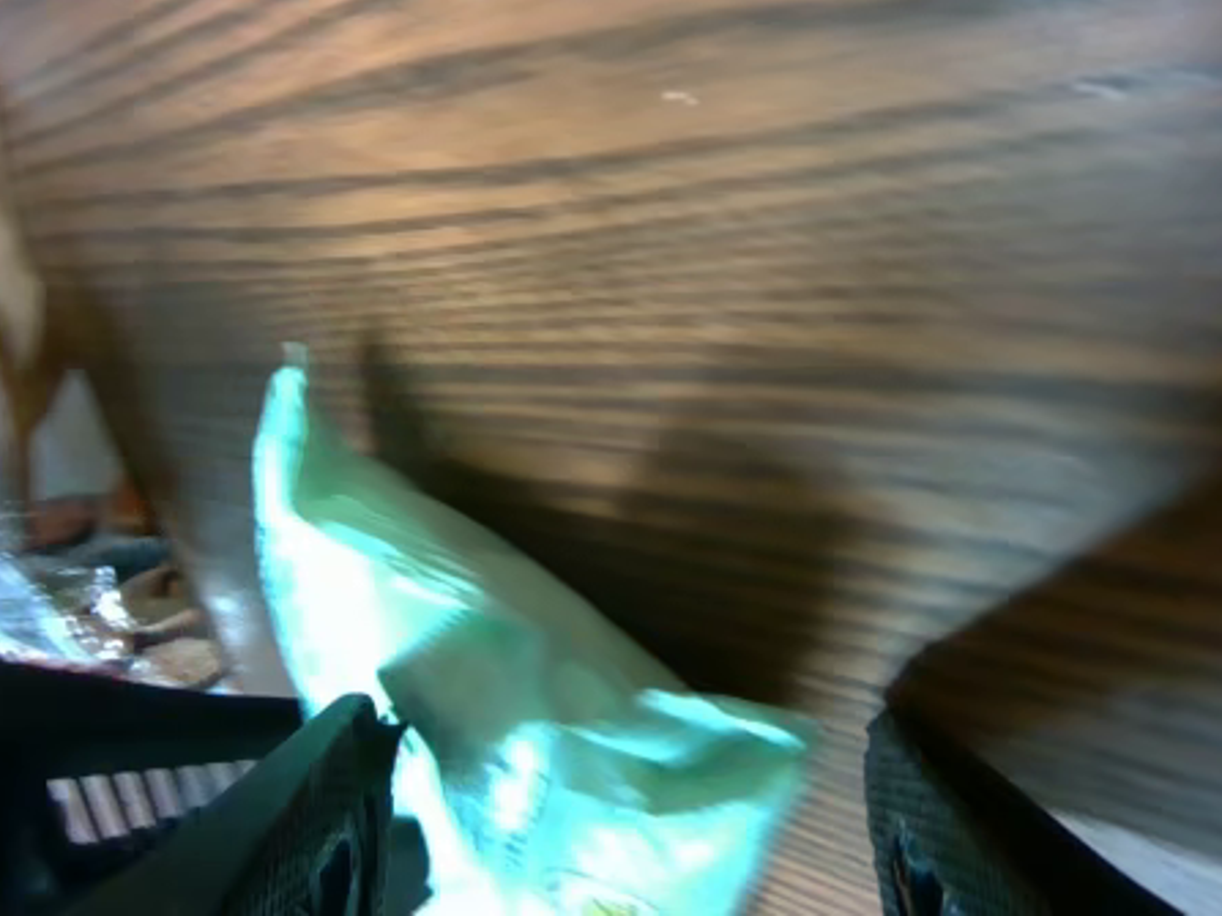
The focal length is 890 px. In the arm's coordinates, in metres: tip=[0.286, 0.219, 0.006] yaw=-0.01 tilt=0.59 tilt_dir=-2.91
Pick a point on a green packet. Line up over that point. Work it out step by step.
Green packet: pixel (594, 783)
Going straight down, the gripper lands at: (649, 745)
Gap right in the picture: about -0.004 m
Gap up in the picture: about -0.003 m
Picture right, in the arm's axes = (cos(yaw), sin(yaw)) = (cos(-0.01), sin(-0.01)) = (1.000, -0.010)
Picture up, in the arm's axes = (-sin(yaw), cos(yaw)) = (0.010, 1.000)
Move = gap right * picture right + gap up * picture up = -0.004 * (1.000, -0.010) + (-0.003) * (0.010, 1.000) = (-0.004, -0.003) m
Target = tip + move = (0.286, 0.219) + (-0.004, -0.003) = (0.282, 0.216) m
Length of the move = sqrt((-0.004)^2 + (-0.003)^2) = 0.005 m
Lined up before moving (within 0.02 m)? 0.005 < 0.02, so yes
